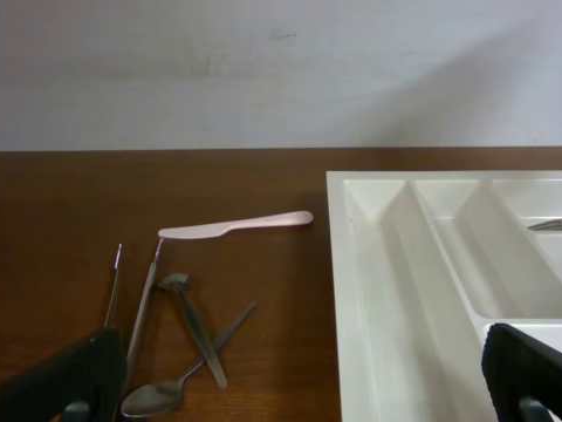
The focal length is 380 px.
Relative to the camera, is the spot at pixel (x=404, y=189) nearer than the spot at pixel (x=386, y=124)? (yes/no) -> yes
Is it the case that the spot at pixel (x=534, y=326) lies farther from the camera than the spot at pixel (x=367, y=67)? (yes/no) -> no
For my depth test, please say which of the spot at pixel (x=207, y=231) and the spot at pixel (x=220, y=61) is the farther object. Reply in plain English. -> Of the pair the spot at pixel (x=207, y=231) and the spot at pixel (x=220, y=61), the one farther out is the spot at pixel (x=220, y=61).
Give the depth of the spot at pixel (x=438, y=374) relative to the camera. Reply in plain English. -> The estimated depth of the spot at pixel (x=438, y=374) from the camera is 26.8 centimetres.
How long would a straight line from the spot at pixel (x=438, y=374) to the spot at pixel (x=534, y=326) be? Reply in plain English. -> As the crow flies, the spot at pixel (x=438, y=374) to the spot at pixel (x=534, y=326) is 7.4 centimetres.
